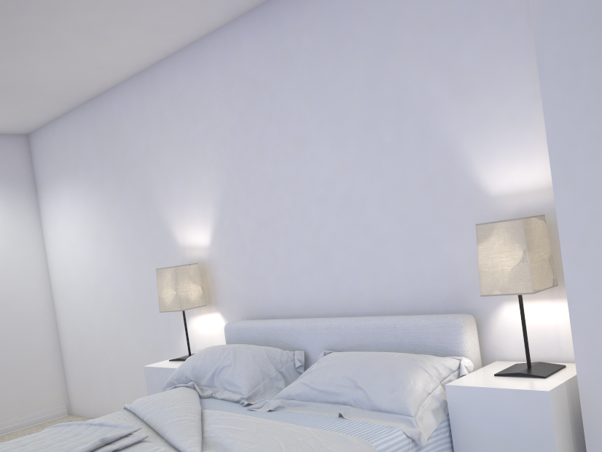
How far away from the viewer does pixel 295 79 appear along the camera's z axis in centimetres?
340

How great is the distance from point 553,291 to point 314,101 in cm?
150

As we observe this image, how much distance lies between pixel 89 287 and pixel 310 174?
8.63 ft

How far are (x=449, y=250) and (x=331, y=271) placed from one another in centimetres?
71

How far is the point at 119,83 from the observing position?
4583mm

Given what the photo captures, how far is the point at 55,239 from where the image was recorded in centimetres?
553

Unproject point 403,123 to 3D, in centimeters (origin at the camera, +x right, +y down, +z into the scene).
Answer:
(46, -46, 295)

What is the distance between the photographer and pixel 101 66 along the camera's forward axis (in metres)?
4.17

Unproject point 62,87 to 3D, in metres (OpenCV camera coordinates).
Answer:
(-1.63, -0.95, 4.47)

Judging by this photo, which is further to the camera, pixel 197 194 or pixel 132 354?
pixel 132 354

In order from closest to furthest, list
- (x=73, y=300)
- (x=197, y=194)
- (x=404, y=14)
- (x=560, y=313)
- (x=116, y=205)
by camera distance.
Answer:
1. (x=560, y=313)
2. (x=404, y=14)
3. (x=197, y=194)
4. (x=116, y=205)
5. (x=73, y=300)

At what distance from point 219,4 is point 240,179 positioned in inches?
37.2

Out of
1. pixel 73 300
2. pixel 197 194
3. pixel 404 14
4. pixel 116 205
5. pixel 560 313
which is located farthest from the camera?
pixel 73 300

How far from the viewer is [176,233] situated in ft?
14.0

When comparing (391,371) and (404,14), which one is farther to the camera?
(404,14)

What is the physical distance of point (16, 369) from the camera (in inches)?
211

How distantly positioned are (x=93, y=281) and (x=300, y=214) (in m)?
2.40

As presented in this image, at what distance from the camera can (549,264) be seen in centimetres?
241

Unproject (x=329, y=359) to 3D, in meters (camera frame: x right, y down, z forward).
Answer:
(0.12, 0.59, 2.83)

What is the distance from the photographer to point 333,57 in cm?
321

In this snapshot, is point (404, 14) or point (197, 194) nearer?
point (404, 14)

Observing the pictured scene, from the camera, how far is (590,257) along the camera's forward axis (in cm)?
211

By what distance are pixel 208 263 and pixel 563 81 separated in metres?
2.48
